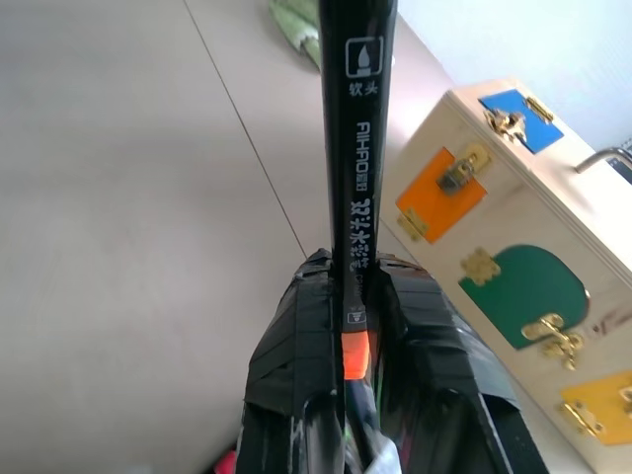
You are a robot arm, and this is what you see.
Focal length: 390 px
**farther from camera: the spot at (540, 409) than the spot at (611, 398)? Return a boolean.**
True

**Which is closer to the camera if you compare the spot at (257, 221) and the spot at (212, 421)? Reply in plain English.**
In the depth comparison of the spot at (257, 221) and the spot at (212, 421), the closer one is the spot at (212, 421).

**Determine whether the spot at (569, 244) is positioned farther from the camera than the spot at (336, 101). Return a boolean.**
True

